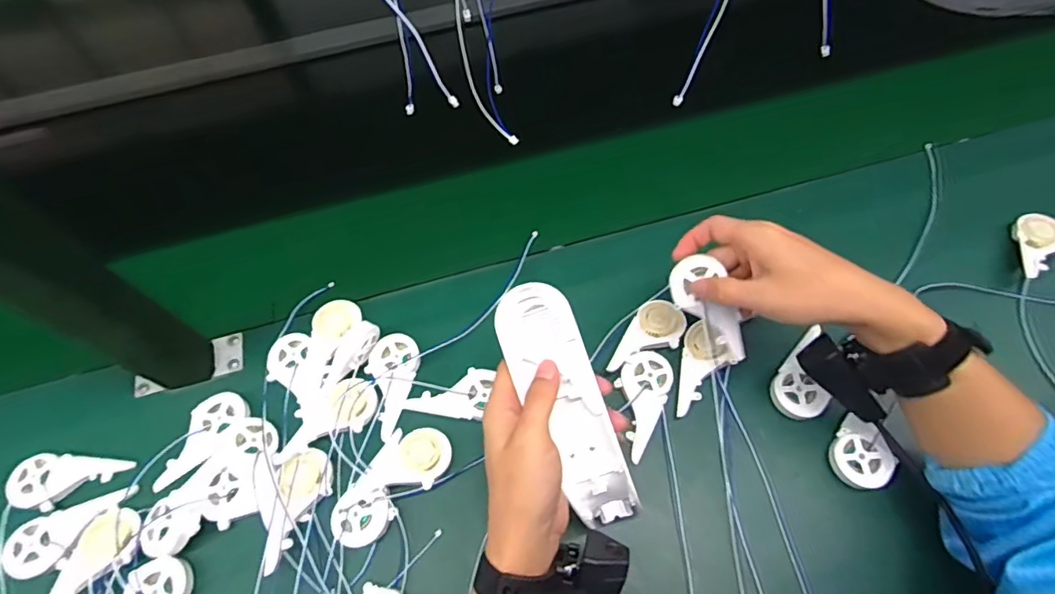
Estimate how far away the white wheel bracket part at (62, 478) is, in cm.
45.1
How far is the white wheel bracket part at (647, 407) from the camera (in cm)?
45.5
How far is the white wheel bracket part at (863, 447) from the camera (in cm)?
41.9
